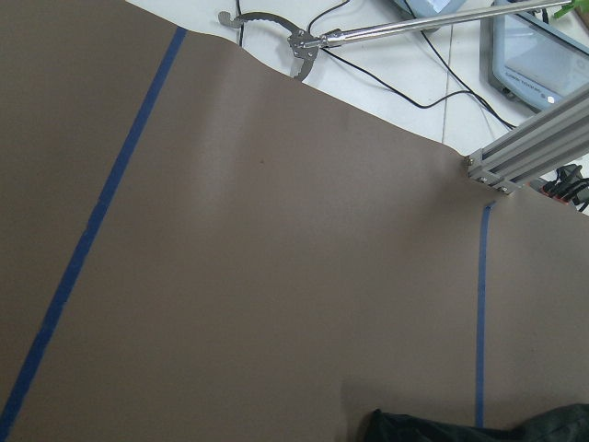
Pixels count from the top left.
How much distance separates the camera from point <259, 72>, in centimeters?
It's about 46.6 cm away.
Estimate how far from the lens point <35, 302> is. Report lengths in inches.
It's roughly 12.6 in from the lens.
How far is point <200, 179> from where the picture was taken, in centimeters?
Depth: 40.1 cm.
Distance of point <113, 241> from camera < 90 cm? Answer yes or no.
Yes
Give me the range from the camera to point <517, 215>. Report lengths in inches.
Roughly 21.3 in from the viewpoint.
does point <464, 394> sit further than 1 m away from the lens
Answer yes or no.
No
